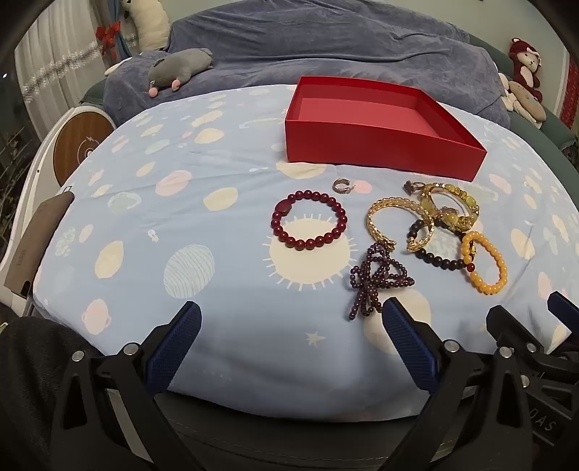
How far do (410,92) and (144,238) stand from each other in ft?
1.616

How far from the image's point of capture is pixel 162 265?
0.166 metres

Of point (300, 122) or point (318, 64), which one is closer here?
point (300, 122)

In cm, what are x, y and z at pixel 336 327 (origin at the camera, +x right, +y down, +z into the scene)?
(2.9, 5.8, 13.1)

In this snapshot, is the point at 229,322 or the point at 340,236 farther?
the point at 340,236

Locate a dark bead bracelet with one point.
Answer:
[433,259]

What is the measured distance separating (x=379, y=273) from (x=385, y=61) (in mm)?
1344

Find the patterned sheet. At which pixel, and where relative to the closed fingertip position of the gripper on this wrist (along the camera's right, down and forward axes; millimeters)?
[181,217], offset (-105, -52, 67)

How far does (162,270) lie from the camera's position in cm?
16.3

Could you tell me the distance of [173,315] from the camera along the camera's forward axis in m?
0.139

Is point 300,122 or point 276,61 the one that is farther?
point 276,61

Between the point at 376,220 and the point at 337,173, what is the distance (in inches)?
2.74

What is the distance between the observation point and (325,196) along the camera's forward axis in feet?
0.643

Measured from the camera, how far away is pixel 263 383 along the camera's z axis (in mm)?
111

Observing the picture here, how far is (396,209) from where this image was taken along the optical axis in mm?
189

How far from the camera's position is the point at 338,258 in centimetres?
16.2

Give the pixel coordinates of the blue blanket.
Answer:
[326, 40]

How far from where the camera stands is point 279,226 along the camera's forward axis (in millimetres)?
179

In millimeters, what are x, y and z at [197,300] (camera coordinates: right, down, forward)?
(-67, 47, 147)

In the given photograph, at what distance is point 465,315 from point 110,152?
24.01 inches
